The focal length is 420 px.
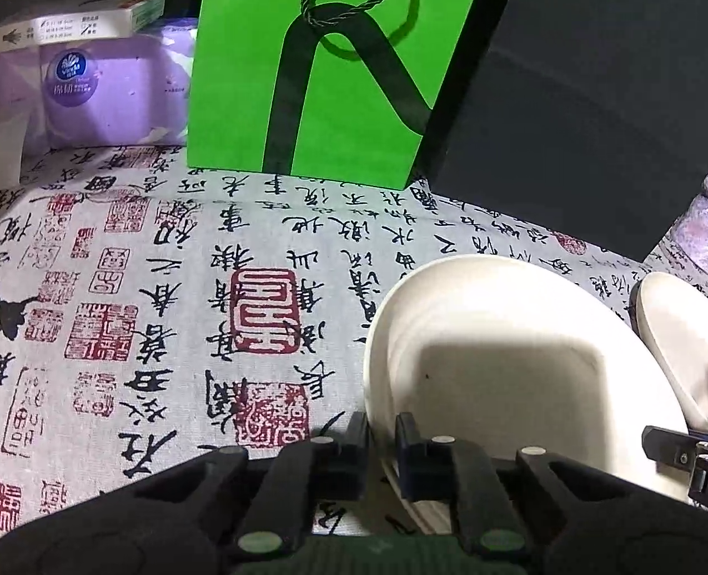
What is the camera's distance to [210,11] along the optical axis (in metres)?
0.21

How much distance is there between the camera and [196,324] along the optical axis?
0.19 metres

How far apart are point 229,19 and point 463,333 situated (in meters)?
0.24

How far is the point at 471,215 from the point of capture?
332 mm

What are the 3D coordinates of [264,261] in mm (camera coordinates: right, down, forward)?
(-51, -15, 233)

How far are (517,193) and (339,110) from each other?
0.552 feet

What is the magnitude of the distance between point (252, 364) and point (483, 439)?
4.51 inches

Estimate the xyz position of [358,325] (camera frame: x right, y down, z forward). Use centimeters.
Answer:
(0.3, 2.0, 21.7)

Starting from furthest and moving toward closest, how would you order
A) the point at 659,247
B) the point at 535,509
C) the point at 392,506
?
the point at 659,247 → the point at 392,506 → the point at 535,509

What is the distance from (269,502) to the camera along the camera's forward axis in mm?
69

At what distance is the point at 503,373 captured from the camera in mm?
211

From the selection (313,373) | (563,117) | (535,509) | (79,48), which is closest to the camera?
(535,509)

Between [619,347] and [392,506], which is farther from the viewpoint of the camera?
[619,347]

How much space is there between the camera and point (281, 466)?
85 millimetres

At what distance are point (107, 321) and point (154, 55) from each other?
0.19 metres

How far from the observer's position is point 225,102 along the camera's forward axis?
260 millimetres

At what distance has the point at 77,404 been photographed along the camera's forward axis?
14.6cm

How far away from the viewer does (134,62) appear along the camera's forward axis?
0.24m

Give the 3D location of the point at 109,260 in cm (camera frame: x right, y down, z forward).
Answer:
(-13.9, -1.8, 20.7)

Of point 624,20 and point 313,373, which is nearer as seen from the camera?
point 313,373

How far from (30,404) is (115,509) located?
12.8 cm

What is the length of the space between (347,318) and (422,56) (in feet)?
0.61

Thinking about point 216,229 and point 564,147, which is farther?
point 564,147
